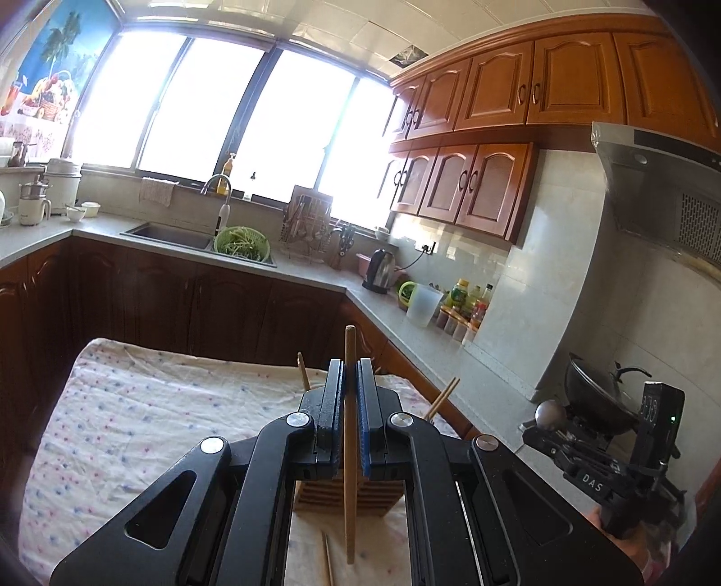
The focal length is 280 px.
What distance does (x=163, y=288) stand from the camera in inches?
41.78

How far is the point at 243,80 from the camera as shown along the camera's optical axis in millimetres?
1411

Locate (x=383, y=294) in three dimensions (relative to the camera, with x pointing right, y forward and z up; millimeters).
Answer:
(199, 1506, 7)

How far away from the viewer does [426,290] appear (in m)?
1.132

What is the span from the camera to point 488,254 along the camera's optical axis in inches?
50.51

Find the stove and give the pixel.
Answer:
[595, 436]

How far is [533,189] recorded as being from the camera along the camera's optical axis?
2.759 feet

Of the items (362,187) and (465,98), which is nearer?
(465,98)

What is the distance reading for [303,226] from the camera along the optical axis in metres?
1.576

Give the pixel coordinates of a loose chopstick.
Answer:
(328,559)

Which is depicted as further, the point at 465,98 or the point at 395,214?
the point at 395,214

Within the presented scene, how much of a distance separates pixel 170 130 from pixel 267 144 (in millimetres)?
725

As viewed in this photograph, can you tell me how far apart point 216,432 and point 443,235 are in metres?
1.597

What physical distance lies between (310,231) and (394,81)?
52.49 inches

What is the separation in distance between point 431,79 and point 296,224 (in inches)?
48.88

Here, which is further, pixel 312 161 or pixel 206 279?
pixel 312 161

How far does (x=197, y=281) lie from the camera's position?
1115 millimetres

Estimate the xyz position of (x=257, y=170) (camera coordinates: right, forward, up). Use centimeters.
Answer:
(-60.2, 167.8, 84.9)

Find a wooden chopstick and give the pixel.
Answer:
(349, 519)

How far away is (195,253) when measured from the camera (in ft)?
3.537

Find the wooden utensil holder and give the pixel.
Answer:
[347,494]
